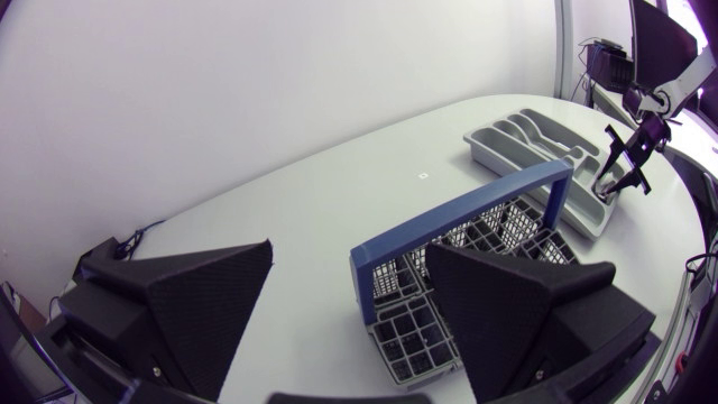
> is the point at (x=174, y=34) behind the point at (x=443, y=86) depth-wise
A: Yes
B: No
B
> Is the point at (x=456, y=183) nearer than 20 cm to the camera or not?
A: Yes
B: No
B
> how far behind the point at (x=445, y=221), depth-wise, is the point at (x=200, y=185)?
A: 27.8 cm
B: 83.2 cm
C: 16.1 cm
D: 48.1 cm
D
